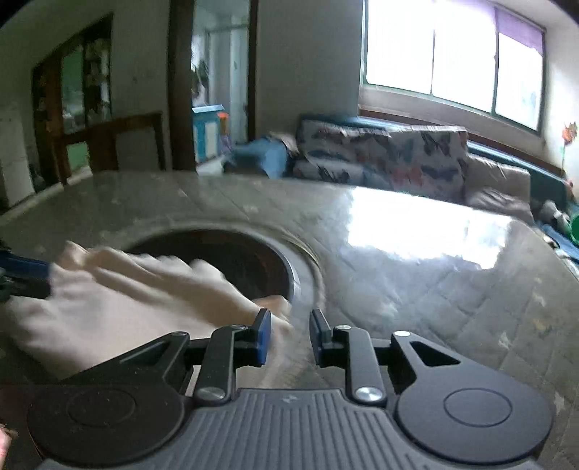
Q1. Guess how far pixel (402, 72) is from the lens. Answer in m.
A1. ~1.990 metres

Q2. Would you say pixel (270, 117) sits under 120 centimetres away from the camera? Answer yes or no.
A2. no

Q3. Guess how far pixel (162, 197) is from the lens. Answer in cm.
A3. ~43.9 centimetres

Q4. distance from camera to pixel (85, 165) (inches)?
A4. ~128.5 inches

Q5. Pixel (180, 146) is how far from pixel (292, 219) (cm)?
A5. ~231.1 centimetres

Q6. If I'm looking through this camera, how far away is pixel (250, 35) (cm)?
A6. ~154.8 centimetres

